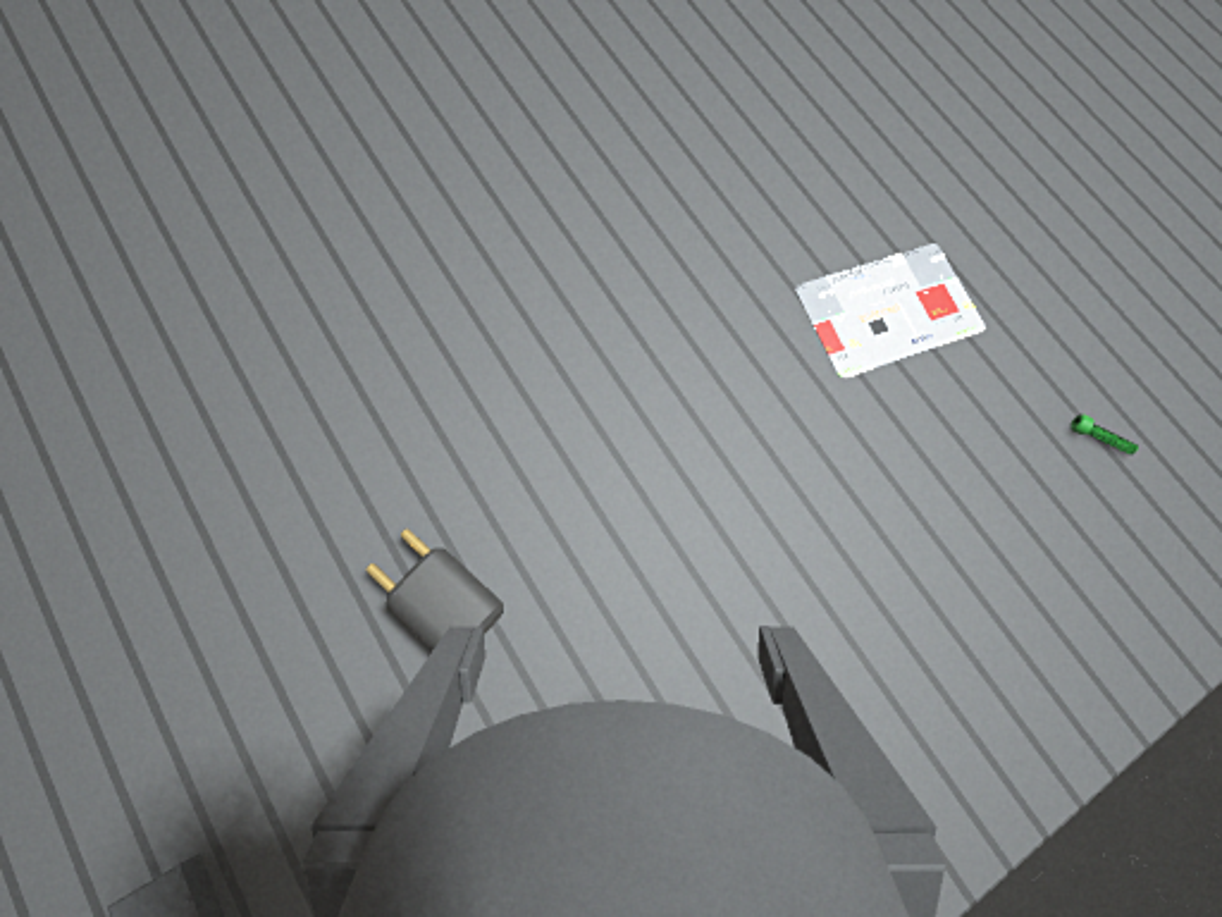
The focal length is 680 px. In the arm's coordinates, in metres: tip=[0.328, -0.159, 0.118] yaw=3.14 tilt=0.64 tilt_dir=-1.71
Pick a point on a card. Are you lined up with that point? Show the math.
Card: at (889, 309)
Where the gripper would land if lowered vertically: (588, 655)
Offset right in the picture ≈ 0.152 m
Offset up in the picture ≈ 0.169 m
Picture right, in the arm's axes = (cos(yaw), sin(yaw)) = (cos(3.14), sin(3.14)) = (-1.000, 0.002)
Picture up, in the arm's axes = (-sin(yaw), cos(yaw)) = (-0.002, -1.000)
Move = offset right × picture right + offset up × picture up = 0.152 × (-1.000, 0.002) + 0.169 × (-0.002, -1.000) = (-0.152, -0.169) m
Goal = tip + move = (0.328, -0.159) + (-0.152, -0.169) = (0.176, -0.328) m
Length of the move = √((-0.152)² + (-0.169)²) = 0.227 m
Lined up (within 0.02 m)? 0.227 ≥ 0.02, so no
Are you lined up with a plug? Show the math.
Plug: at (437, 595)
Where the gripper would land if lowered vertically: (588, 655)
Offset right in the picture ≈ -0.060 m
Offset up in the picture ≈ 0.022 m
Picture right, in the arm's axes = (cos(yaw), sin(yaw)) = (cos(3.14), sin(3.14)) = (-1.000, 0.002)
Picture up, in the arm's axes = (-sin(yaw), cos(yaw)) = (-0.002, -1.000)
Move = offset right × picture right + offset up × picture up = -0.060 × (-1.000, 0.002) + 0.022 × (-0.002, -1.000) = (0.060, -0.022) m
Goal = tip + move = (0.328, -0.159) + (0.060, -0.022) = (0.388, -0.181) m
Length of the move = √(0.060² + (-0.022)²) = 0.064 m
Lined up (within 0.02 m)? 0.064 ≥ 0.02, so no
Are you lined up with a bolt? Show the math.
Bolt: at (1101, 433)
Where the gripper would land if lowered vertically: (588, 655)
Offset right in the picture ≈ 0.247 m
Offset up in the picture ≈ 0.102 m
Picture right, in the arm's axes = (cos(yaw), sin(yaw)) = (cos(3.14), sin(3.14)) = (-1.000, 0.002)
Picture up, in the arm's axes = (-sin(yaw), cos(yaw)) = (-0.002, -1.000)
Move = offset right × picture right + offset up × picture up = 0.247 × (-1.000, 0.002) + 0.102 × (-0.002, -1.000) = (-0.247, -0.102) m
Goal = tip + move = (0.328, -0.159) + (-0.247, -0.102) = (0.081, -0.261) m
Length of the move = √((-0.247)² + (-0.102)²) = 0.267 m
Lined up (within 0.02 m)? 0.267 ≥ 0.02, so no
